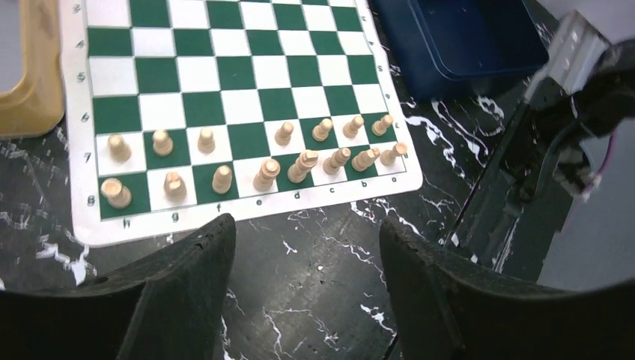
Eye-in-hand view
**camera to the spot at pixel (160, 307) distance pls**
74 millimetres

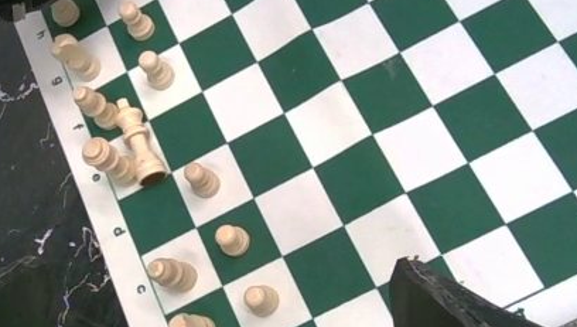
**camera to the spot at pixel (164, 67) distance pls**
364 millimetres

